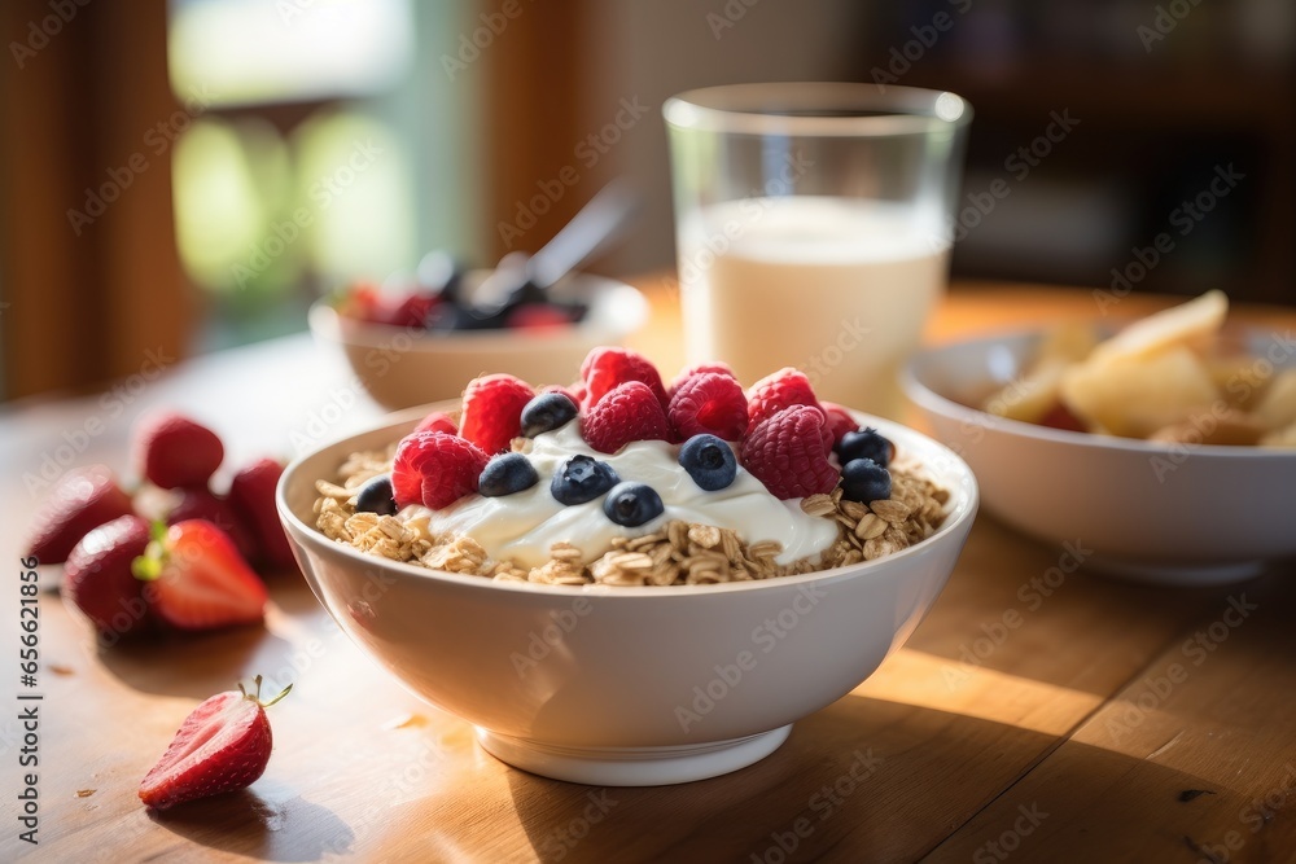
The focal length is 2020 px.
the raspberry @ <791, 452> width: 20 mm
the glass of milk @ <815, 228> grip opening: 87 mm
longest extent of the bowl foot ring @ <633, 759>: 63 mm
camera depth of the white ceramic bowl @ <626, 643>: 390 mm
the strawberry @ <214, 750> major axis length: 39 mm
